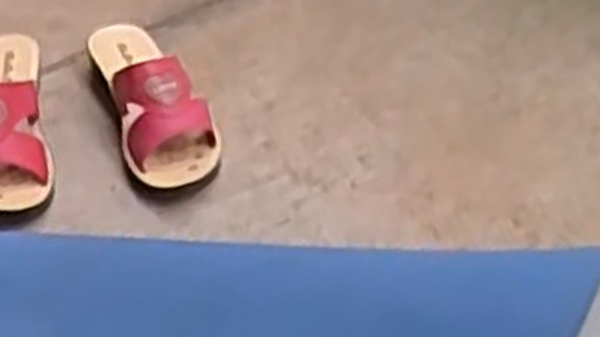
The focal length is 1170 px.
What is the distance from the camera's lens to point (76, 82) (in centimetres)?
115.0

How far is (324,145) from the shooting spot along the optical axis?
3.635 feet

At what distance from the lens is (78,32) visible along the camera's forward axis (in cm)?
123.0

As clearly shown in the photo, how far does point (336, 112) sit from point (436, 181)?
0.396 feet

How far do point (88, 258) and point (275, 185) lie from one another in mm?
204

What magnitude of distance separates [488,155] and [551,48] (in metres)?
0.187

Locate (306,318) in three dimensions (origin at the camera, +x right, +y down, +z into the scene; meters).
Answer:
(0.004, 0.111, 0.883)

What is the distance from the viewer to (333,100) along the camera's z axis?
115.9 cm

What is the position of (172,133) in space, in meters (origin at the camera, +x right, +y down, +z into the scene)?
(-0.113, -0.031, 1.034)

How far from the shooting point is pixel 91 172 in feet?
3.471

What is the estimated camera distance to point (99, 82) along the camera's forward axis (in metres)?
1.157

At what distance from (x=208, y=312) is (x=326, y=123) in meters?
0.297

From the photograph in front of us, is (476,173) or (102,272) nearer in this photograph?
(102,272)

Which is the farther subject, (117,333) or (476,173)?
(476,173)

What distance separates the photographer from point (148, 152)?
40.79 inches

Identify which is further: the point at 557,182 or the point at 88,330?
the point at 557,182

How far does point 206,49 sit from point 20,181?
26.7 centimetres

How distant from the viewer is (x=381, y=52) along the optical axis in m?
1.215

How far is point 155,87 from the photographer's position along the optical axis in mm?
1040

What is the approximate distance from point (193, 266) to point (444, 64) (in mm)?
417

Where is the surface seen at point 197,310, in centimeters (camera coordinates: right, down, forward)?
(-7.8, 10.9, 89.7)
